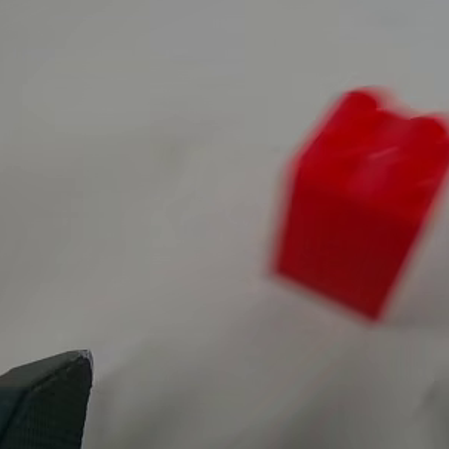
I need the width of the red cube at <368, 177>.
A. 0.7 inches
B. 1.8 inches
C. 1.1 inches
C
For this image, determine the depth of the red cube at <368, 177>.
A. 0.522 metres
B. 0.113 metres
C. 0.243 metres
B
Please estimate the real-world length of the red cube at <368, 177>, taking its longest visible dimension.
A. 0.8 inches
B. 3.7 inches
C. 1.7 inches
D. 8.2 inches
C
